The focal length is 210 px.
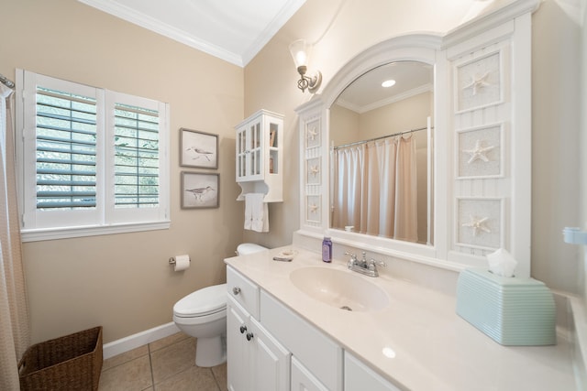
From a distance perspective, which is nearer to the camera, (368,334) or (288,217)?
(368,334)

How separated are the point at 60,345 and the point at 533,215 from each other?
2.65m

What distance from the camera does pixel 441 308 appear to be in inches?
28.7

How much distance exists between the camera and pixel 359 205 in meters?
1.21

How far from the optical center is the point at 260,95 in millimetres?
2014

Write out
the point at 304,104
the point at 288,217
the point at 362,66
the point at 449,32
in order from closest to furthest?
the point at 449,32 → the point at 362,66 → the point at 304,104 → the point at 288,217

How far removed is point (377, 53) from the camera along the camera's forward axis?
1.06 meters

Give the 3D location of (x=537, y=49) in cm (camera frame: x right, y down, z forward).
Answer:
(80, -48, 68)

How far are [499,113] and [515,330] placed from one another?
681 millimetres

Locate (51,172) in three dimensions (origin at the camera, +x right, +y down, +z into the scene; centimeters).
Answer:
(-164, -16, 141)

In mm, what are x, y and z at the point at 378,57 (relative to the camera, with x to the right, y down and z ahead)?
(435, -711, 1060)

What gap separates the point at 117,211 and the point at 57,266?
486 mm

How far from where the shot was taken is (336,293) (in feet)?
3.59

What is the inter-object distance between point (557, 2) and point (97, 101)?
248 cm

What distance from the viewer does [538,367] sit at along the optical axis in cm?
48

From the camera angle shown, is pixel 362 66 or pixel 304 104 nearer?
pixel 362 66

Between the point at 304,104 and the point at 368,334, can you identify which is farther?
the point at 304,104

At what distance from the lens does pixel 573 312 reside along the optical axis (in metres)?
0.54

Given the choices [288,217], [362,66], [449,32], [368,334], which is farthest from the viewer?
[288,217]

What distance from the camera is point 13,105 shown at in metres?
1.31

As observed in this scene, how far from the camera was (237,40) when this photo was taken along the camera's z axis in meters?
1.99

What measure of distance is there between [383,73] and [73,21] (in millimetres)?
2188

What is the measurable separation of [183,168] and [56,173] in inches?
31.4
